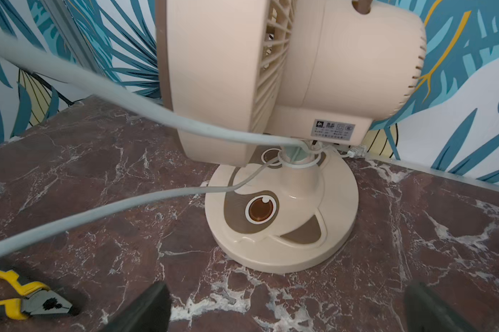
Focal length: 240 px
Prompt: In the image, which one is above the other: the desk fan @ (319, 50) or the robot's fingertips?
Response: The desk fan @ (319, 50) appears above the robot's fingertips in the image.

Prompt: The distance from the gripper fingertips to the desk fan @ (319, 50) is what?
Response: About 6.0 inches from the desk fan @ (319, 50).

